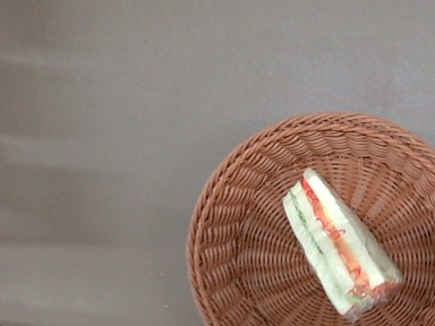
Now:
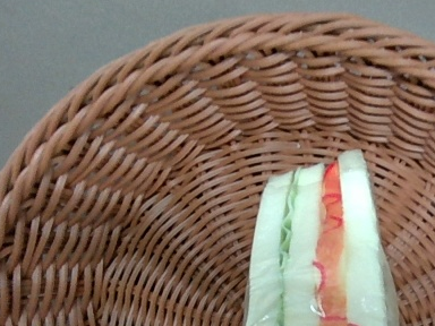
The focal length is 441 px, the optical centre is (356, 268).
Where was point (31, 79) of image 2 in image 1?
[169, 192]
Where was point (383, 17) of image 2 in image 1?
[306, 93]
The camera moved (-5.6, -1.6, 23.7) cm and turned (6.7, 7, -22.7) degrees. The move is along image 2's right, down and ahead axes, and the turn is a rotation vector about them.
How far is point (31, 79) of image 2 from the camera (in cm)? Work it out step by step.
In image 1: (169, 192)
Lens distortion: small
Corrected for the turn = (169, 192) rotated by (-6.7, -7, 22.7) degrees = (145, 161)
Parallax in x = 145 - 31 = 114 px
Pixels from centre = 145 - 356 = -211 px
Depth = (focal length * move right - pixels from centre * move ahead) / parallax = (441 * (-5.6) - (-211) * 23.7) / 114 = (-2469.6 - (-5000.7)) / 114 = 2531.1 / 114 = 22.2 cm
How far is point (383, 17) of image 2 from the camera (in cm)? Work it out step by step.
In image 1: (306, 93)
Lens distortion: small
Corrected for the turn = (306, 93) rotated by (-6.7, -7, 22.7) degrees = (315, 132)
Parallax in y = 132 - 17 = 115 px
Pixels from centre = 132 - 268 = -136 px
Depth = (focal length * move down - pixels from centre * move ahead) / parallax = (441 * (-1.6) - (-136) * 23.7) / 115 = (-705.6 - (-3223.2)) / 115 = 2517.6 / 115 = 21.9 cm
